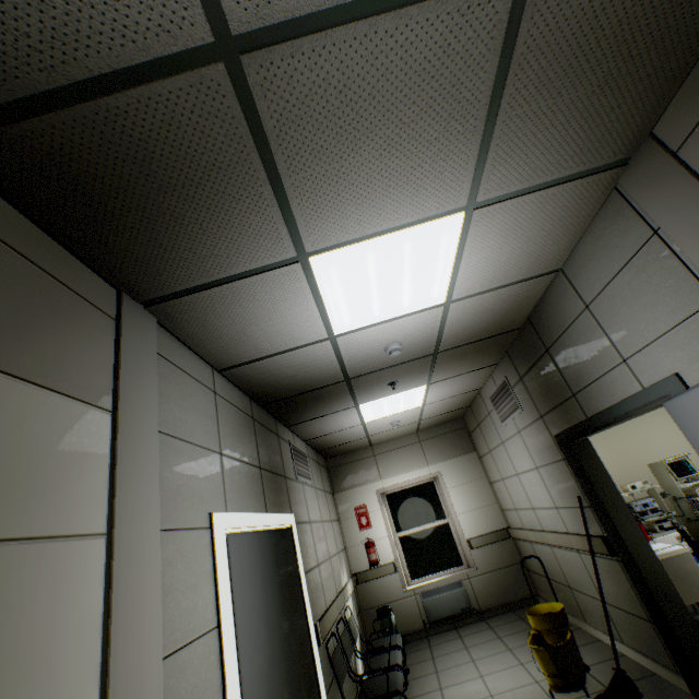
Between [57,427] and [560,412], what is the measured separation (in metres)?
3.98

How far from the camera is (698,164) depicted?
172 cm

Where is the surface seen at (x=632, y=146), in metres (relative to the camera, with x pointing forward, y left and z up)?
(1.93, -1.57, 1.12)

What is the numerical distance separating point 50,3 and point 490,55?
1408mm

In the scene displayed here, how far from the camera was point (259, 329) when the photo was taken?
2.52 meters

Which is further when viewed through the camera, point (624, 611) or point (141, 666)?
point (624, 611)

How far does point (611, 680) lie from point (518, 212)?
13.5 ft

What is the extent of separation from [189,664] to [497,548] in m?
6.24

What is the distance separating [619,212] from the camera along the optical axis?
7.30 ft

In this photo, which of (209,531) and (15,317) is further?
(209,531)

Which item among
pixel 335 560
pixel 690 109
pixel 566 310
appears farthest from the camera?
pixel 335 560

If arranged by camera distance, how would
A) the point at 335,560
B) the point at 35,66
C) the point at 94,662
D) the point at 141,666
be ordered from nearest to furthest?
1. the point at 35,66
2. the point at 94,662
3. the point at 141,666
4. the point at 335,560

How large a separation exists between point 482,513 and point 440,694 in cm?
309

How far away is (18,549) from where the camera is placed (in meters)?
1.02

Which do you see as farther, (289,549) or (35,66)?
(289,549)

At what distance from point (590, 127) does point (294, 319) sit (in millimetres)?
1991

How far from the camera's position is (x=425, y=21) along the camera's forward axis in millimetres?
1184

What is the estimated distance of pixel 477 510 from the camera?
663 centimetres

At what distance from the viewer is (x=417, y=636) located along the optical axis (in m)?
5.92

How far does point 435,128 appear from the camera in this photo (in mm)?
1530

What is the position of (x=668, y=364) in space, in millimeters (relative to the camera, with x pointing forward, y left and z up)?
(2199, -2010, -93)

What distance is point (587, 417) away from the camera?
3.18 meters

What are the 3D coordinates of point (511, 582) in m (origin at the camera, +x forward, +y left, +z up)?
(6.10, -2.83, -4.07)
